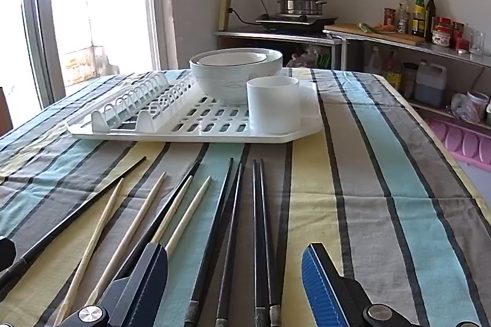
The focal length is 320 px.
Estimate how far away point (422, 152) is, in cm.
36.9
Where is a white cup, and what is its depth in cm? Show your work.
Position in the image: (273, 97)
Endpoints: (248, 106), (300, 104)
Span in pixels = sqrt((300 - 248)^2 + (106 - 104)^2) = 52 px
Physical span ≈ 6.6 cm
Distance from the camera = focal length * physical span / span in pixels = 320 * 6.6 / 52 = 40.6 cm
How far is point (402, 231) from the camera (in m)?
0.250
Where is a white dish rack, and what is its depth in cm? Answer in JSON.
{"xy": [134, 102], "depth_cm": 53.6}
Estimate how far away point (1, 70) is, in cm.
107.0
